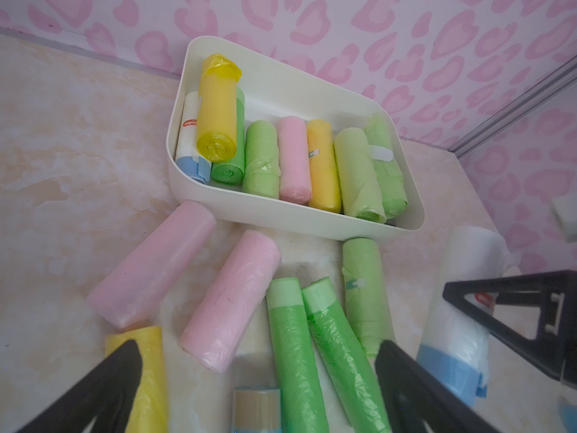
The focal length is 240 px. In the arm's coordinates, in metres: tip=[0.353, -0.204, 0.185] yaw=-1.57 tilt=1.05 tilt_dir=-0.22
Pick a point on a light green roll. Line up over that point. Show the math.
Light green roll: pixel (363, 285)
Where the gripper would land: (199, 362)
Gap right in the picture ≈ 0.191 m
Gap up in the picture ≈ 0.079 m
Picture right, in the arm's axes = (cos(yaw), sin(yaw)) = (cos(-1.57), sin(-1.57)) = (0.001, -1.000)
Picture up, in the arm's axes = (-sin(yaw), cos(yaw)) = (1.000, 0.001)
Move = gap right · picture right + gap up · picture up = 0.191 · (0.001, -1.000) + 0.079 · (1.000, 0.001) = (0.079, -0.191) m
New position = tip + move = (0.353, -0.204) + (0.079, -0.191) = (0.432, -0.395) m
Length of the move = √(0.079² + (-0.191)²) = 0.207 m
Lined up already (within 0.02 m)? 0.207 ≥ 0.02, so no
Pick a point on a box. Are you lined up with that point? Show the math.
Box: pixel (276, 221)
Where the gripper would land: (199, 362)
Gap right in the picture ≈ 0.076 m
Gap up in the picture ≈ 0.143 m
Picture right, in the arm's axes = (cos(yaw), sin(yaw)) = (cos(-1.57), sin(-1.57)) = (0.001, -1.000)
Picture up, in the arm's axes = (-sin(yaw), cos(yaw)) = (1.000, 0.001)
Move = gap right · picture right + gap up · picture up = 0.076 · (0.001, -1.000) + 0.143 · (1.000, 0.001) = (0.143, -0.076) m
New position = tip + move = (0.353, -0.204) + (0.143, -0.076) = (0.496, -0.280) m
Length of the move = √(0.143² + (-0.076)²) = 0.162 m
Lined up (within 0.02 m)? 0.162 ≥ 0.02, so no
